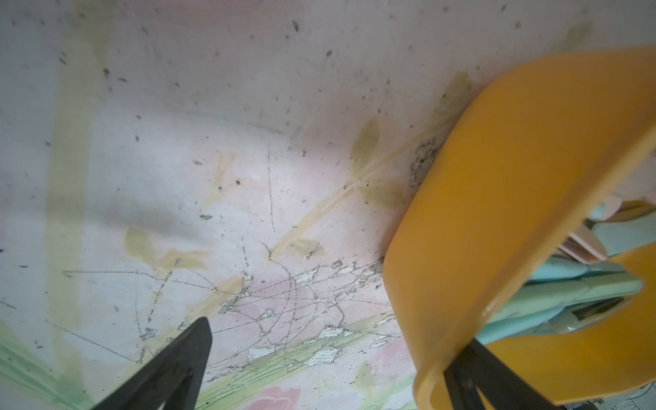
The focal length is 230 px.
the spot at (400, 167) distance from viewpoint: 115 millimeters
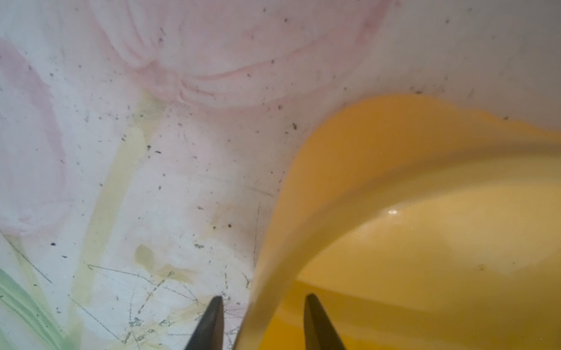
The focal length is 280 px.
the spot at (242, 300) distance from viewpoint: 179 millimeters
